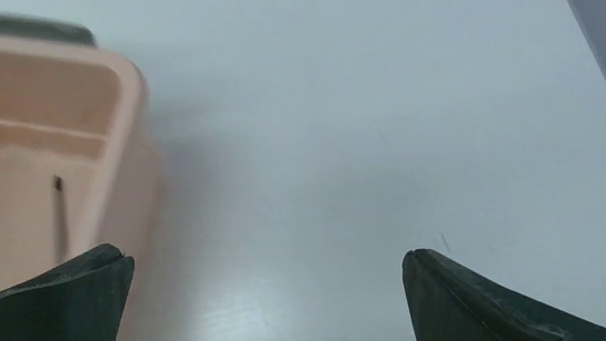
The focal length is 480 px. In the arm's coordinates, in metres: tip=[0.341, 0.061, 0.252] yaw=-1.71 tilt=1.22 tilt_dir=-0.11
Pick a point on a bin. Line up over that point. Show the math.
Bin: pixel (127, 78)
Going straight down, the gripper lands at: (294, 328)
Error right in the picture ≈ -0.088 m
Error up in the picture ≈ 0.124 m
Picture right, in the arm's axes = (cos(yaw), sin(yaw)) = (cos(-1.71), sin(-1.71)) = (-0.139, -0.990)
Picture up, in the arm's axes = (-sin(yaw), cos(yaw)) = (0.990, -0.139)
Move = error right * picture right + error up * picture up = -0.088 * (-0.139, -0.990) + 0.124 * (0.990, -0.139) = (0.135, 0.070) m
New position = tip + move = (0.341, 0.061) + (0.135, 0.070) = (0.476, 0.131) m
Distance to move = sqrt(0.135^2 + 0.070^2) = 0.152 m
Lined up before the move (within 0.02 m)? 0.152 >= 0.02, so no
